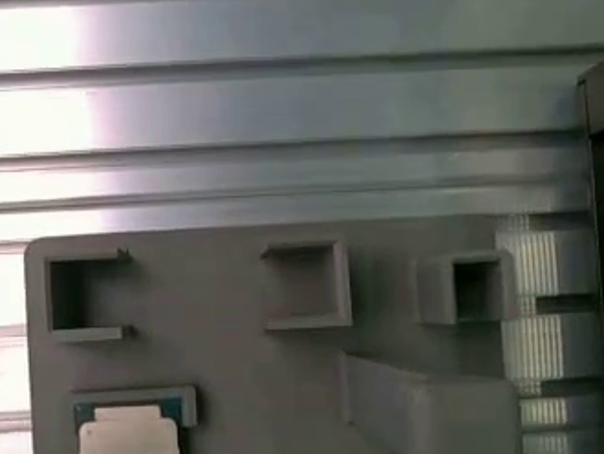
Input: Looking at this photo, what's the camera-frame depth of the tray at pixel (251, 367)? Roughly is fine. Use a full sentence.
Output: By my estimate, the tray at pixel (251, 367) is 33 cm from the camera.
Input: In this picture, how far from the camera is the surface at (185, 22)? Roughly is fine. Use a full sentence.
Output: The distance from the camera to the surface at (185, 22) is 35 cm.
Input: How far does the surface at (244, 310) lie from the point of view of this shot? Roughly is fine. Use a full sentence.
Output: The estimated depth of the surface at (244, 310) from the camera is 33 cm.
